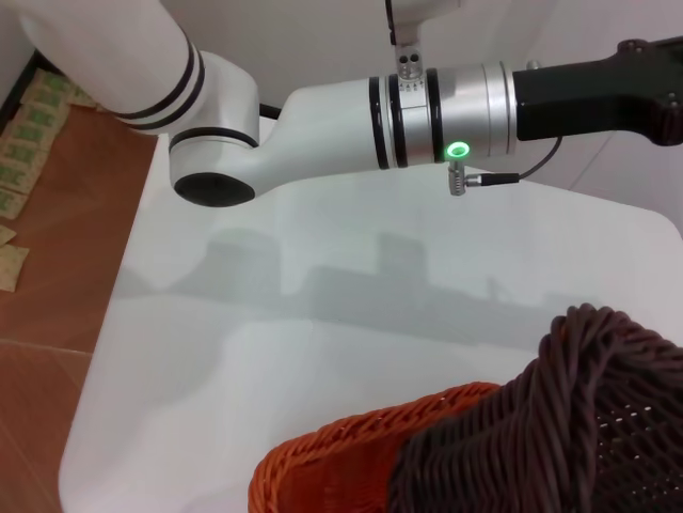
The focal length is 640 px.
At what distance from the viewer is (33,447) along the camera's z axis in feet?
3.83

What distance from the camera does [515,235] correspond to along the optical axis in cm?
68.3

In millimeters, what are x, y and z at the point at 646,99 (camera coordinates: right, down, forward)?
(151, -80, 331)

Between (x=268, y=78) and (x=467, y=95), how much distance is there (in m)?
1.09

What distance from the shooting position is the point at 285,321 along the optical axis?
1.738 feet

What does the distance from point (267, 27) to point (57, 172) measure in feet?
2.25

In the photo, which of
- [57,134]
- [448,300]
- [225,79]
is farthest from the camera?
[57,134]

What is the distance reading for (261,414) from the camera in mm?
473

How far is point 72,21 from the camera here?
27.0 cm

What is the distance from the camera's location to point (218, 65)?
34.9 centimetres

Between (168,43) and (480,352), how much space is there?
379mm

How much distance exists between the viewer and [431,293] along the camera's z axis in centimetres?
59.7

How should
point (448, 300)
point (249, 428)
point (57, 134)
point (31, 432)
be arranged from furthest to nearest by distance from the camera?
point (57, 134)
point (31, 432)
point (448, 300)
point (249, 428)

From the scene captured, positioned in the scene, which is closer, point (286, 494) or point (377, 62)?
point (286, 494)

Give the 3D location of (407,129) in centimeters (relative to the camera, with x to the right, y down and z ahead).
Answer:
(3.1, -6.7, 33.9)

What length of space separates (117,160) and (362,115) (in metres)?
1.48

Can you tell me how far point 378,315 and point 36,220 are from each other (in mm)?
1187

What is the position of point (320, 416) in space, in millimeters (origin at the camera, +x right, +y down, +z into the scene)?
(-21, 119, 485)

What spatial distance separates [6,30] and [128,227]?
512 millimetres

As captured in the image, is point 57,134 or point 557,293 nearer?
point 557,293

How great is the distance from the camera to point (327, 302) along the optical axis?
0.55 m

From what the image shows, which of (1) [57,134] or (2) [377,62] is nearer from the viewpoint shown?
(2) [377,62]

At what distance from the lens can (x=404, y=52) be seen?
12.97 inches
